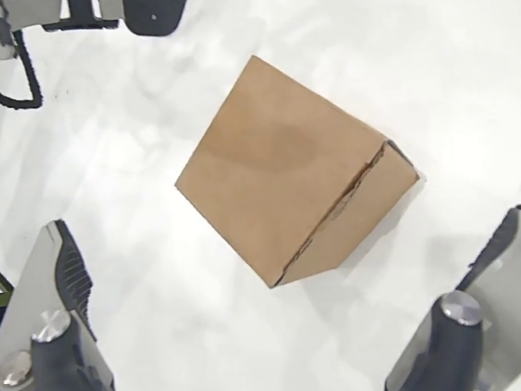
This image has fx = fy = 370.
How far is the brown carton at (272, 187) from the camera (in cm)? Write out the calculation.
True size ≈ 8.0 cm
Endpoints: (226, 240), (341, 110)
Apparent size = √((341 − 226)² + (240 − 110)²) = 174 px
Depth = focal length × true size / apparent size = 370 × 8.0 / 174 = 17.0 cm
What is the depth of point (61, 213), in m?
0.404
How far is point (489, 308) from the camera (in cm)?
7.3
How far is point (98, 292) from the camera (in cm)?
36.7
